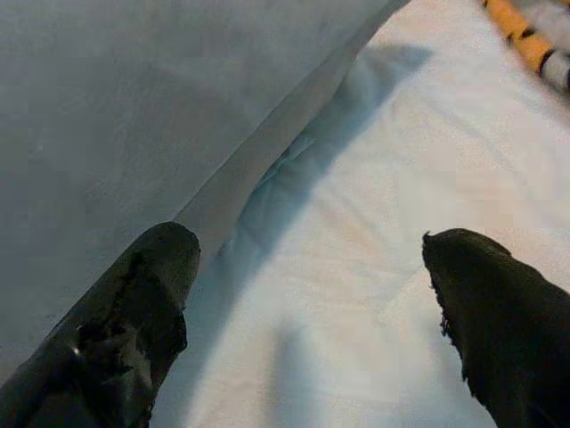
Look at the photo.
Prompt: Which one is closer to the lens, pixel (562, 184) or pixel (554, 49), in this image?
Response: pixel (562, 184)

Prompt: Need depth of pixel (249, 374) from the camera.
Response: roughly 7.1 inches

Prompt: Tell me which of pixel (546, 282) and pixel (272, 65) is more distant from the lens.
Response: pixel (272, 65)

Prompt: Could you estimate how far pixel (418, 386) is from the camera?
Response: roughly 6.4 inches

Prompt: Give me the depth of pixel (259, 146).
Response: roughly 7.2 inches

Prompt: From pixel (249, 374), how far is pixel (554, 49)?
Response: roughly 11.5 inches

